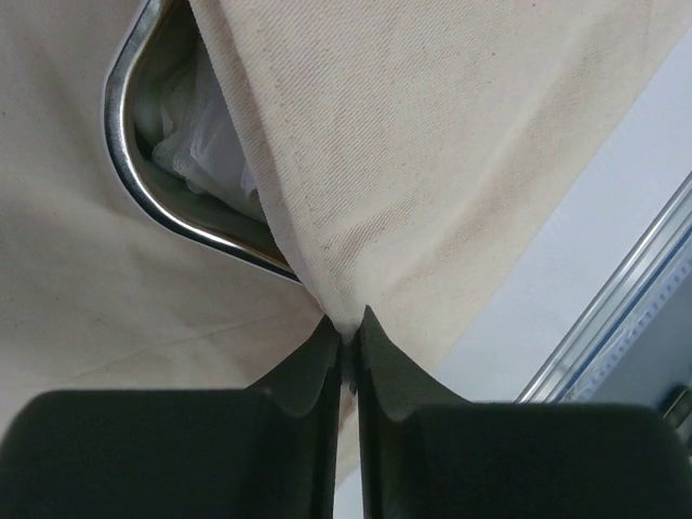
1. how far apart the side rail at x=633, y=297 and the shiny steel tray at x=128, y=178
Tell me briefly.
Around 0.429 m, point to point.
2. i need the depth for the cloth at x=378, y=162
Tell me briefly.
Looks like 0.134 m.
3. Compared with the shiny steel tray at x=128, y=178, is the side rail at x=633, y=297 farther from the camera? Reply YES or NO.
YES
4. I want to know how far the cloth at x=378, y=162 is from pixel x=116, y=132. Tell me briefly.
0.076 m or so.
